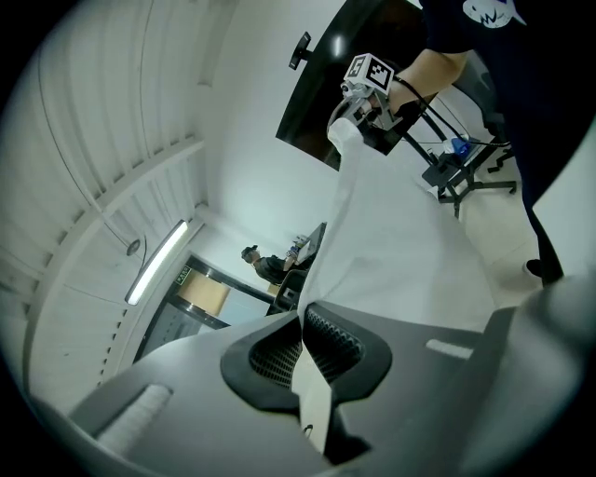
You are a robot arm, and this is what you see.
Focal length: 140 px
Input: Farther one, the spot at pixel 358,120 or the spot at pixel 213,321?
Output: The spot at pixel 213,321.
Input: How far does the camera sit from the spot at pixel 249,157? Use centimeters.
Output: 149cm.
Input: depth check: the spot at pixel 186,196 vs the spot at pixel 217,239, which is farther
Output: The spot at pixel 217,239.
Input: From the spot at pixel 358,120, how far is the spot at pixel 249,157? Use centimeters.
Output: 159cm.
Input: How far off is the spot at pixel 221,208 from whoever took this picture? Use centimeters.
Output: 233cm.
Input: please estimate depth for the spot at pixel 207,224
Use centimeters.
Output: 252cm.
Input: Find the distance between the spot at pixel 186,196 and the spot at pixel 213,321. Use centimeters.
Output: 221cm.
